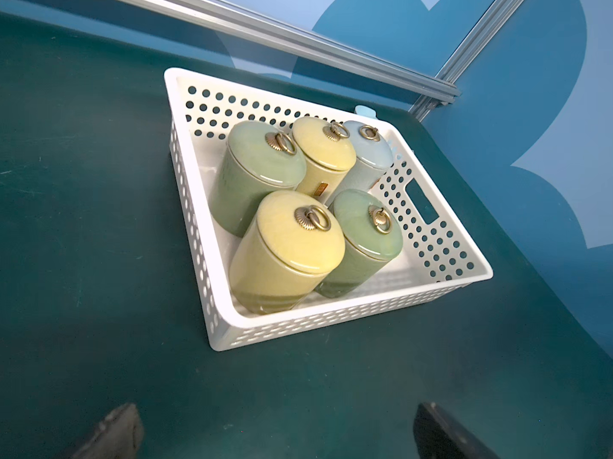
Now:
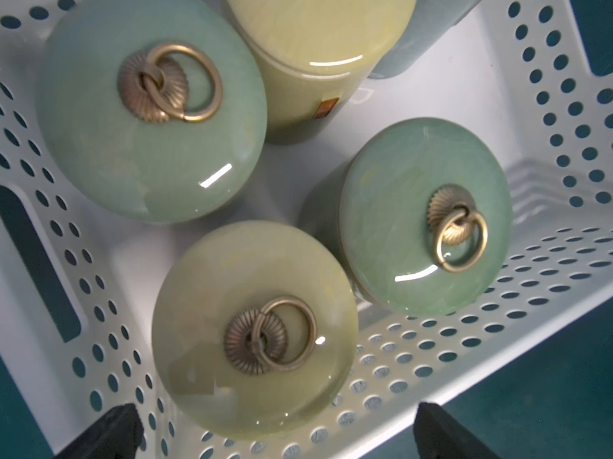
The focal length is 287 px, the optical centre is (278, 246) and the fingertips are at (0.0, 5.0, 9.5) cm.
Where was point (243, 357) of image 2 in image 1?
[304, 221]
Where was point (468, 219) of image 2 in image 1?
[383, 215]
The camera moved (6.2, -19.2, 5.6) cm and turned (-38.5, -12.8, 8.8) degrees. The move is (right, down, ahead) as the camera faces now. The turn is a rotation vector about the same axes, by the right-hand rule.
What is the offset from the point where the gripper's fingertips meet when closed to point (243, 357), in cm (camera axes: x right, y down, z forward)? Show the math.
Same point in image 1: (304, 221)
Lens distortion: small
Without the rotation = (304, 221) rotated by (38.5, 12.8, -8.8) degrees = (372, -49)
Shift in y = -49 - 357 = -406 px
Pixels from centre = -49 - 246 = -295 px
Depth = (focal length * move down - pixels from centre * move ahead) / shift = (287 * (-19.2) - (-295) * 5.6) / (-406) = (-5510.4 - (-1652)) / (-406) = -3858.4 / (-406) = 9.5 cm
Right of the camera ≈ -1.2 cm
Down from the camera ≈ 3.4 cm
Offset = (right, down, depth) - fingertips = (-1.2, 3.4, 9.5) - (0.0, 5.0, 9.5) = (-1.2, -1.6, 0.0) cm
Is that point where the fingertips would close? maybe
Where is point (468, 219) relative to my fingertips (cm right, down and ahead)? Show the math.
Same point in image 1: (383, 215)
Lens distortion: small
Without the rotation = (383, 215) rotated by (38.5, 12.8, -8.8) degrees = (509, -106)
Shift in y = -106 - 219 = -325 px
Pixels from centre = -106 - 246 = -352 px
Depth = (focal length * move down - pixels from centre * move ahead) / shift = (287 * (-19.2) - (-352) * 5.6) / (-325) = (-5510.4 - (-1971.2)) / (-325) = -3539.2 / (-325) = 10.9 cm
Right of the camera = (x - centre x) * depth / focal length = (468 - 278) * 10.9 / 287 = 7.2 cm
Down from the camera = (y - centre y) * depth / focal length = (219 - 246) * 10.9 / 287 = -1.0 cm
Offset = (right, down, depth) - fingertips = (7.2, -1.0, 10.9) - (0.0, 5.0, 9.5) = (7.2, -6.0, 1.4) cm
Is that point where the fingertips would close? no
